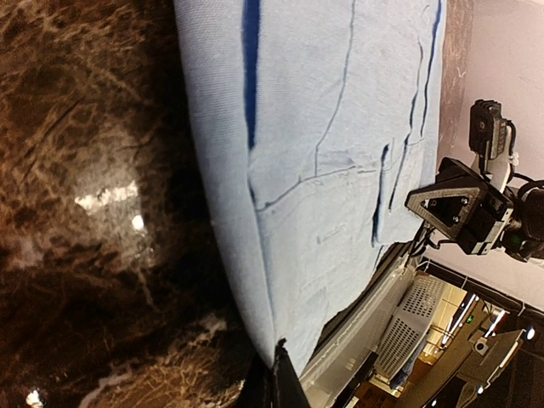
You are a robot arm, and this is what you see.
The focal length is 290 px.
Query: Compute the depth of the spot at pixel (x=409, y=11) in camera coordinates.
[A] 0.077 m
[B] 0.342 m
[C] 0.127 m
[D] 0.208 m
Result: [C]
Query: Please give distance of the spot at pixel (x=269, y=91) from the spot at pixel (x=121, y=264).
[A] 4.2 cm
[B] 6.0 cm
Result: [B]
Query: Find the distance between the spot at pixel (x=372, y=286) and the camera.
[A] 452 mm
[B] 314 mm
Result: [B]
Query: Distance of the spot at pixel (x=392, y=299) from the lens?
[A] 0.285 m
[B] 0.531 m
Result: [B]
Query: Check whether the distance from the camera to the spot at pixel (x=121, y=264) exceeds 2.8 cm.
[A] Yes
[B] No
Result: [A]
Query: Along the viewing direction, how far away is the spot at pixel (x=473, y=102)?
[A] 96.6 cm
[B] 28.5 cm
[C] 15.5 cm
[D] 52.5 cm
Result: [D]
